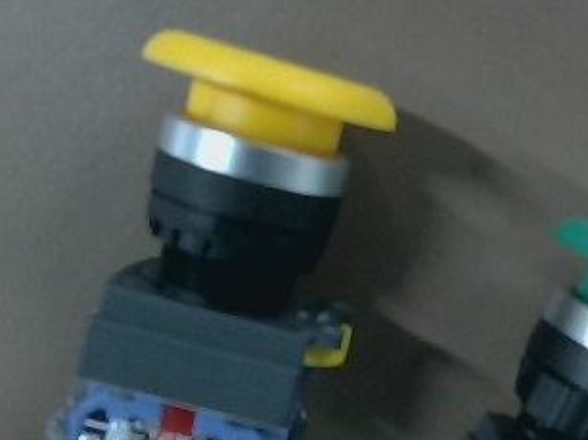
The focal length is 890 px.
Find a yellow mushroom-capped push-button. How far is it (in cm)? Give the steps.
Location: (255, 96)
Endpoints: (253, 141), (277, 60)
Size in the image = √((277 − 253)² + (141 − 60)²) = 84 px
Actual size ≈ 1.2 cm
Depth = focal length × actual size / size in the image = 890 × 1.2 / 84 = 12.7 cm
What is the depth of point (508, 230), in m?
0.16
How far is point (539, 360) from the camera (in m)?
0.14
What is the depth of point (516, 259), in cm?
16.5
